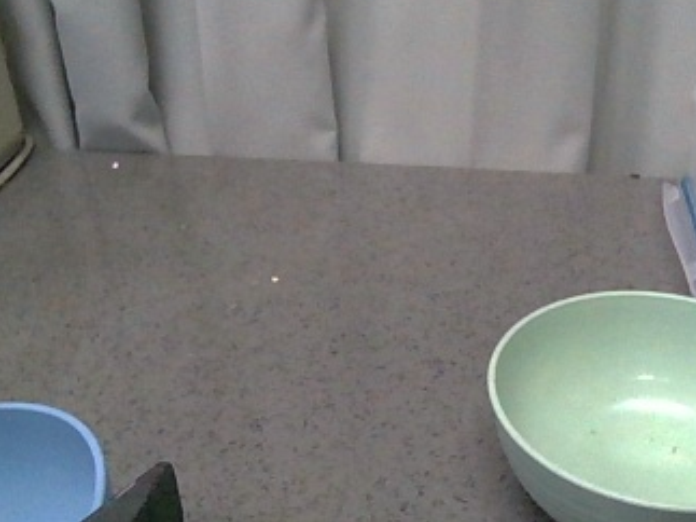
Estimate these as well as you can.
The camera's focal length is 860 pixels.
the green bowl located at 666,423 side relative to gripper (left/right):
Right
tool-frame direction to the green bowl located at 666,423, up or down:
Down
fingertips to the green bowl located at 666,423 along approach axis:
0.23 metres
